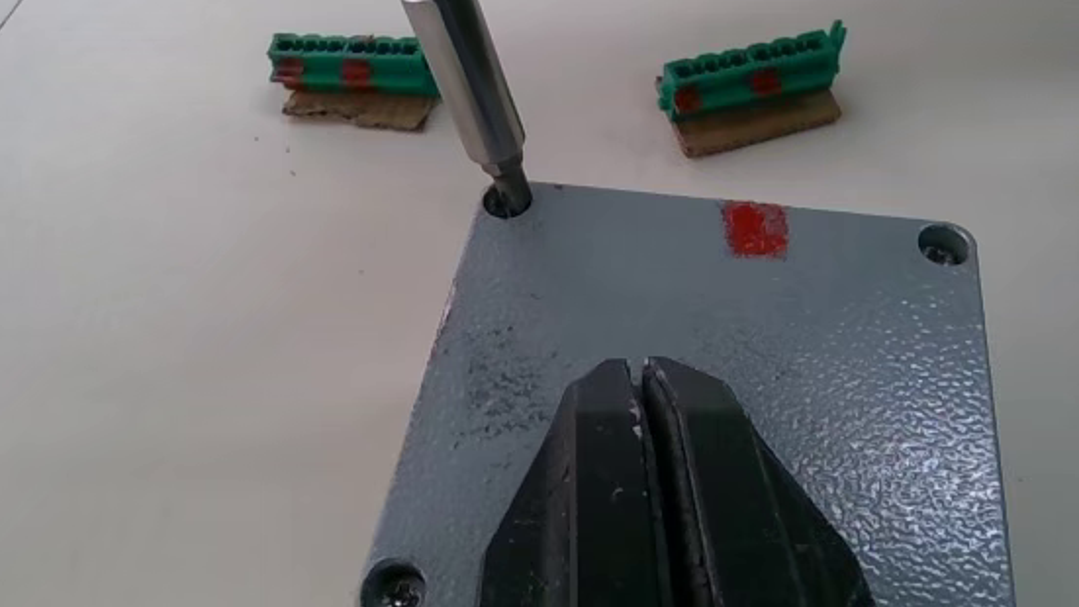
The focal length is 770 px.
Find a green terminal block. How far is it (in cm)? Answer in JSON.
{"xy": [790, 65], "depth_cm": 17.6}
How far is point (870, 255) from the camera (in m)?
0.105
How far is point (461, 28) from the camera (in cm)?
8.7
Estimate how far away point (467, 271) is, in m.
0.106
